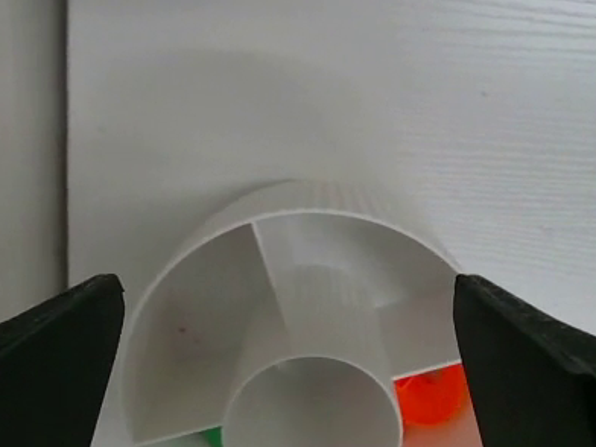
The range offset of the surface at (418, 11) beyond the surface at (522, 342) is 18 cm.
Comparing the surface at (75, 87) and the surface at (6, 396), the smaller distance from the camera belongs to the surface at (6, 396).
The image puts the surface at (155, 377) at a depth of 26 cm.
The estimated depth of the surface at (464, 67) from the camera is 29 cm.
